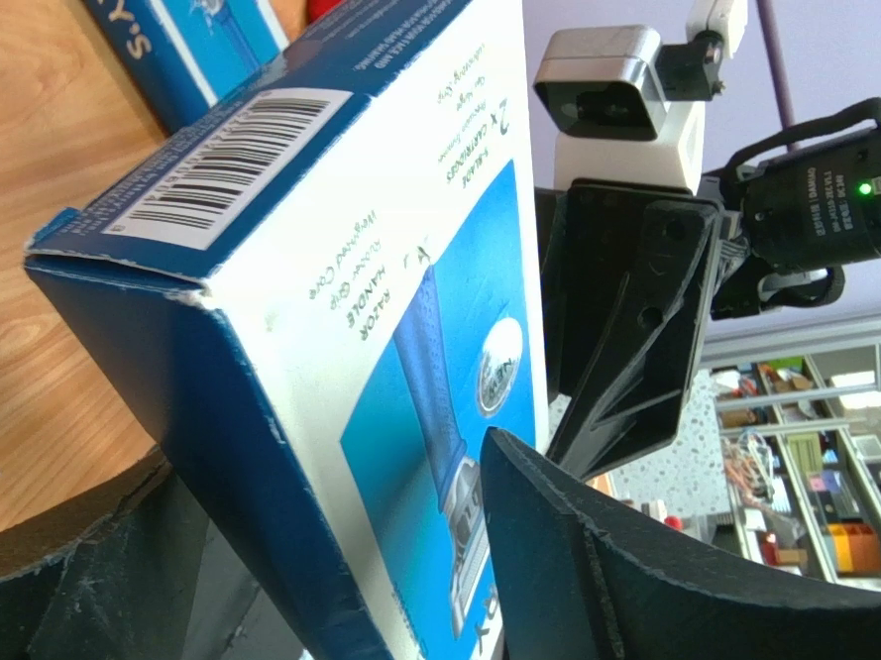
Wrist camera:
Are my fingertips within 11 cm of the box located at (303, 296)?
yes
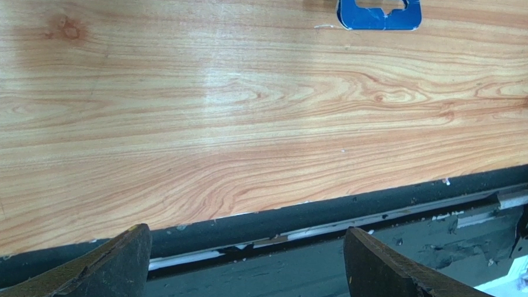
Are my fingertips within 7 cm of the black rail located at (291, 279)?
no
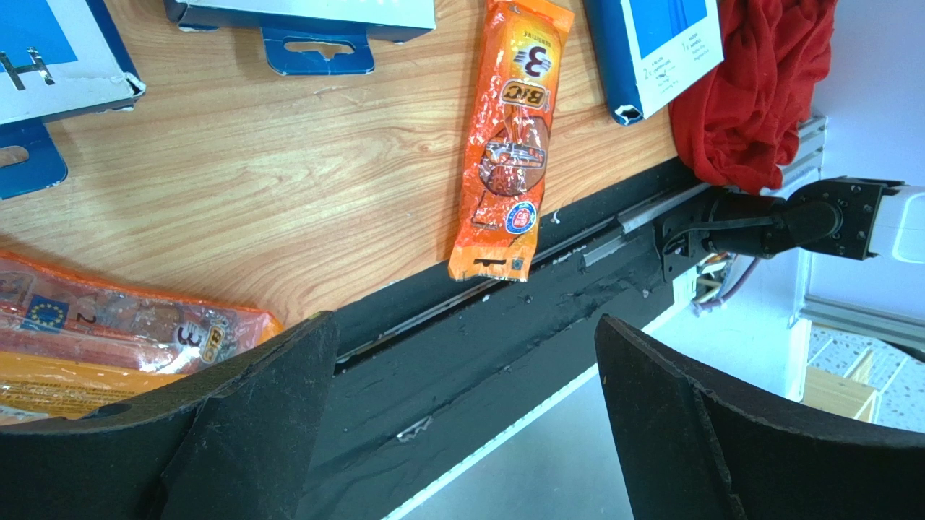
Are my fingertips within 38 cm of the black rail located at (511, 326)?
yes
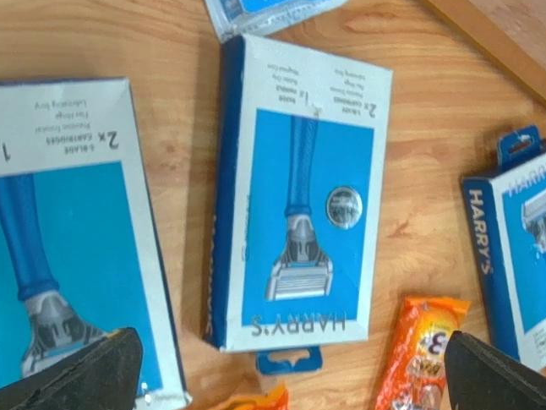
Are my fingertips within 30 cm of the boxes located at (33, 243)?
yes
